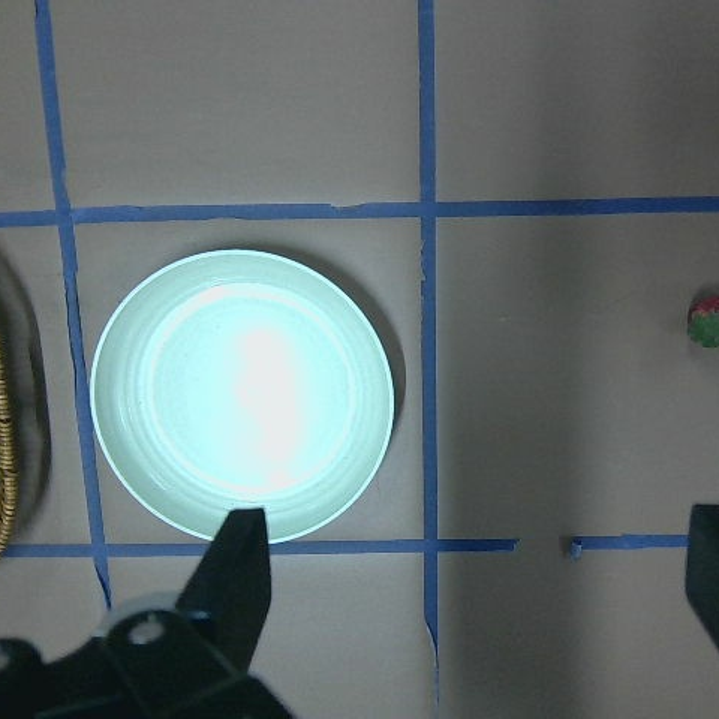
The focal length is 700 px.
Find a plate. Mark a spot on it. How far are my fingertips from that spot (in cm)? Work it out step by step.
Where the fingertips would meet: at (477, 526), depth ~ 15.9 cm
Plate: at (243, 378), depth ~ 47.2 cm
Forward = object depth - fingertip depth = 47.2 - 15.9 = 31.3 cm
Right of the fingertips ~ -13.5 cm
Down from the fingertips ~ -2.4 cm
Total distance = sqrt(forward**2 + right**2 + down**2) = sqrt(31.3**2 + (-13.5)**2 + (-2.4)**2) = 34.2 cm
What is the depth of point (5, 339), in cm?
47.2
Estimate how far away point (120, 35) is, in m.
0.436
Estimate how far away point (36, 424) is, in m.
0.484
